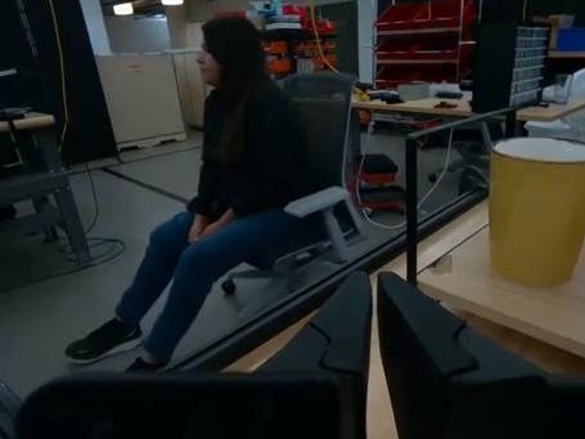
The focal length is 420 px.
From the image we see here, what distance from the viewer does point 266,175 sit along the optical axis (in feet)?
4.07

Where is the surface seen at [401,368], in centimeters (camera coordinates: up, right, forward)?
(-3.0, 2.2, 8.0)

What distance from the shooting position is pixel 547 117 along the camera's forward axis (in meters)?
1.93

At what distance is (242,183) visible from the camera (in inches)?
50.06

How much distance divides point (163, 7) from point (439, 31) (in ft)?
10.58

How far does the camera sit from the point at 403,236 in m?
0.52

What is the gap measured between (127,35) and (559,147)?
213.45 inches

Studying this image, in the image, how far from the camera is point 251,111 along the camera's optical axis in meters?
1.22

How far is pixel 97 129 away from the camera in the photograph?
419.6cm

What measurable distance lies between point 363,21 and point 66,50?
3.32 metres

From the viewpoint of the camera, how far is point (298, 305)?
0.41 meters

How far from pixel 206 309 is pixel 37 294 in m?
0.91

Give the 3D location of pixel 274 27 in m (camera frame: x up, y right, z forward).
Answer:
(1.451, -0.129, 3.189)

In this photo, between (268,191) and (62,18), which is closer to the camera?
(268,191)

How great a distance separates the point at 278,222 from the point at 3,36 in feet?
11.06

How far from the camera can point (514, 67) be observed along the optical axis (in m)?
1.92

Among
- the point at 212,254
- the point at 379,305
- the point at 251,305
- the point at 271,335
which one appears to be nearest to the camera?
the point at 379,305

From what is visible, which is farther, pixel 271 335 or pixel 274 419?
pixel 271 335

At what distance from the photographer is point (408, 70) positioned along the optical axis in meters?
5.16

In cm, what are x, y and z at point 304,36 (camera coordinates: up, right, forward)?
(142.4, 9.7, 325.9)

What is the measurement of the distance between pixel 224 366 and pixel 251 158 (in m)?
0.92

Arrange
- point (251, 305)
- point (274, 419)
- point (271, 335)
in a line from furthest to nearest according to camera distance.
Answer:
point (251, 305)
point (271, 335)
point (274, 419)

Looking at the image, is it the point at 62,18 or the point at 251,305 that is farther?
the point at 62,18
